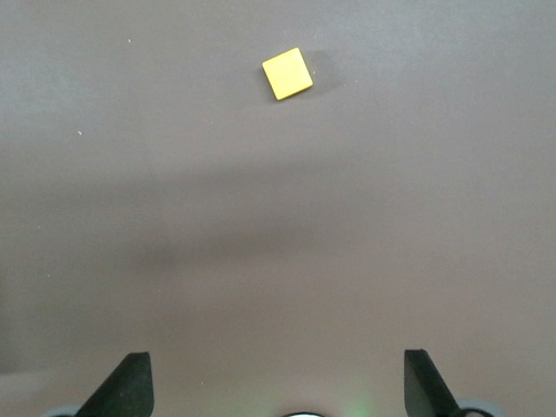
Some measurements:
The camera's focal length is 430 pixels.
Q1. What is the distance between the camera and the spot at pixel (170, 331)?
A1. 70.8 cm

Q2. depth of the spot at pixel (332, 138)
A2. 60.0 cm

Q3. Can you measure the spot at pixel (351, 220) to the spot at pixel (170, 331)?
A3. 34.4 cm

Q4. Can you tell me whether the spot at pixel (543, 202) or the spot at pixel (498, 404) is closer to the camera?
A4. The spot at pixel (543, 202)

